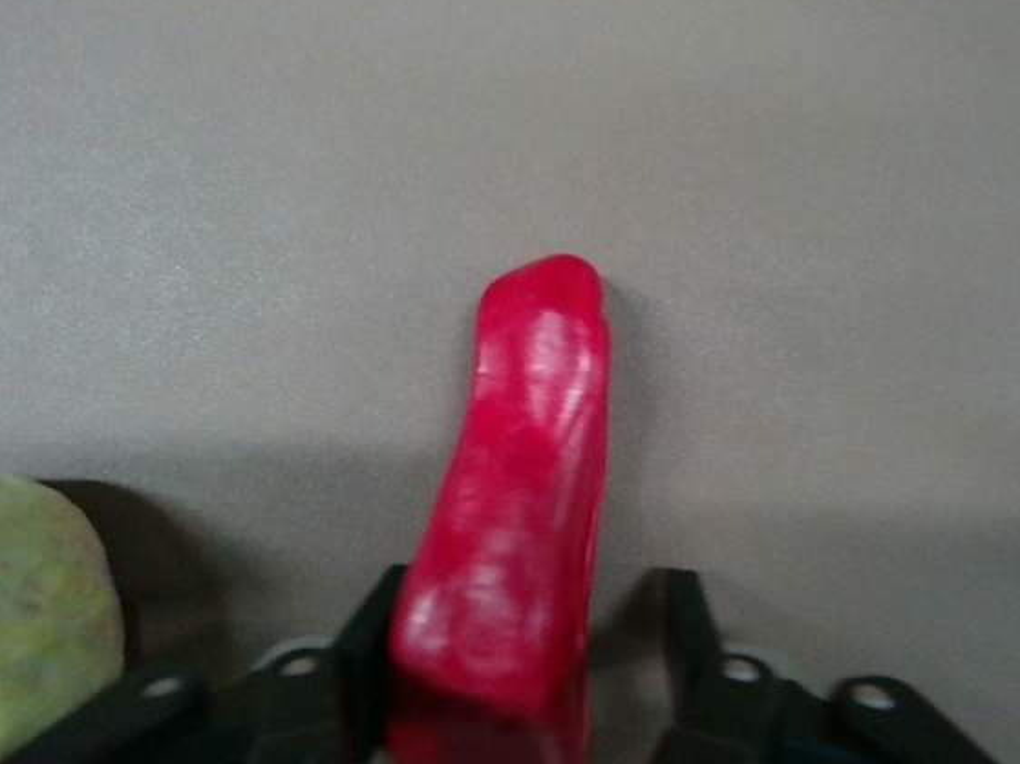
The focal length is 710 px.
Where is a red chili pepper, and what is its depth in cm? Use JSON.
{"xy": [487, 644], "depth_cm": 12.1}
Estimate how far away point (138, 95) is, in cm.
15.9
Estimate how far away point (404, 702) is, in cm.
12.2
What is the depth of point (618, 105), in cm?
16.2
